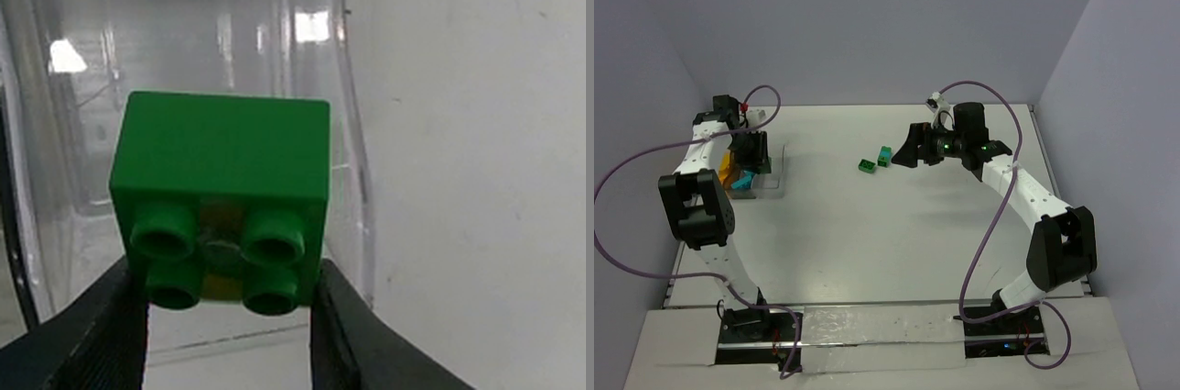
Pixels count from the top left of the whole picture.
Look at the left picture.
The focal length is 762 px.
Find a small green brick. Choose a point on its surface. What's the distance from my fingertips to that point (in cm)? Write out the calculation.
Where the fingertips would meet: pixel (228, 271), depth ~ 14.9 cm
Small green brick: pixel (223, 197), depth ~ 10.7 cm
Ahead = object depth - fingertip depth = 10.7 - 14.9 = -4.2 cm
Right of the fingertips ~ 0.1 cm
Down from the fingertips ~ -1.5 cm
Distance = sqrt(ahead**2 + right**2 + down**2) = sqrt((-4.2)**2 + 0.1**2 + (-1.5)**2) = 4.5 cm
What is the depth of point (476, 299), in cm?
28.6
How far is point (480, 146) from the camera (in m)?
0.25
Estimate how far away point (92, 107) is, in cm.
22.0
